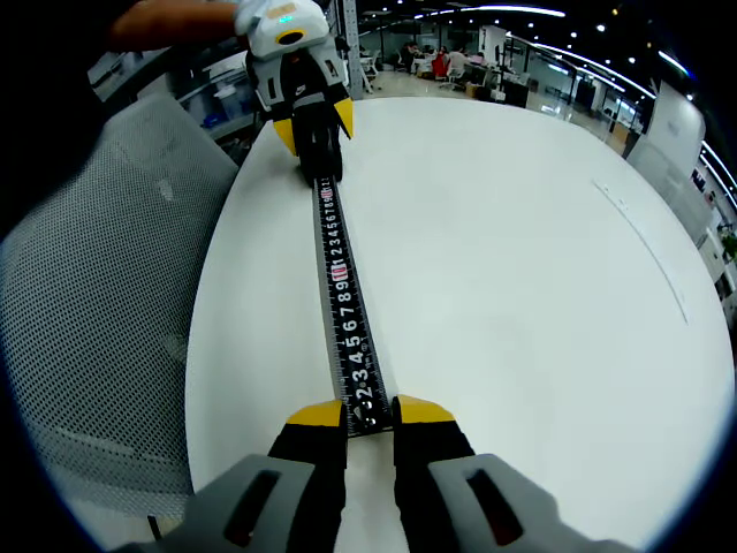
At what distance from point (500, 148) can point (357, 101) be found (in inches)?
14.94

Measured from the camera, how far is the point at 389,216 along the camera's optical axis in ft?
0.70

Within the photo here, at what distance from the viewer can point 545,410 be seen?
0.363 feet

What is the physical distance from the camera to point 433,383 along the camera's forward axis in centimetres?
13.1

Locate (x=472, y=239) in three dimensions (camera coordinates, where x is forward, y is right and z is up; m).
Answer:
(0.192, 0.085, 0.039)

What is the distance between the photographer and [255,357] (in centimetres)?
14.5

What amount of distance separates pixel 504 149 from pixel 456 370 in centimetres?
35.6

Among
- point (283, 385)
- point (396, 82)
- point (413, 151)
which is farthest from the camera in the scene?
point (396, 82)

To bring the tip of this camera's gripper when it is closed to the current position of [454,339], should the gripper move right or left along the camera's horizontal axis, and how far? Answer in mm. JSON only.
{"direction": "right", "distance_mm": 48}

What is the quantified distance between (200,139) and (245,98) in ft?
2.98

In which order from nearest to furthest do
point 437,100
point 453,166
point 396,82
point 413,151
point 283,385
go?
point 283,385, point 453,166, point 413,151, point 437,100, point 396,82

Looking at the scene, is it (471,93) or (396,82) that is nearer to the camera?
(471,93)

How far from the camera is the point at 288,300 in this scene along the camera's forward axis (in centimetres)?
16.9

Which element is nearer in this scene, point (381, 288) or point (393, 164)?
point (381, 288)

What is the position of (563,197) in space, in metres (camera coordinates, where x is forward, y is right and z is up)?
(0.233, 0.253, 0.115)

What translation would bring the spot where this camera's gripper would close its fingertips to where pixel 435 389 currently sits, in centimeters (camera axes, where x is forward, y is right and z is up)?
(0.3, 3.3, 0.1)

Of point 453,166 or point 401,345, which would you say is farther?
point 453,166

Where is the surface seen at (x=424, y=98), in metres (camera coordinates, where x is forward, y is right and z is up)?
(0.493, 0.137, 0.489)

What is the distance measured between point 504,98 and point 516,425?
478.5 centimetres

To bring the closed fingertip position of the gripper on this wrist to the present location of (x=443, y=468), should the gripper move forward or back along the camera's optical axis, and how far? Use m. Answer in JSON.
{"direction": "back", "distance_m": 0.075}

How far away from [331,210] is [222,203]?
19.7cm

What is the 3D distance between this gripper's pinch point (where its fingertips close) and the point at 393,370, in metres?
0.02

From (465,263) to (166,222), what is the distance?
298mm

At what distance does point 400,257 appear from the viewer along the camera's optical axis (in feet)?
0.60

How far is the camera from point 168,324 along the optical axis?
0.519 ft

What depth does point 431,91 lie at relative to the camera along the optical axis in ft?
9.79

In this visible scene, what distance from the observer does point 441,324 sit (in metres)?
0.15
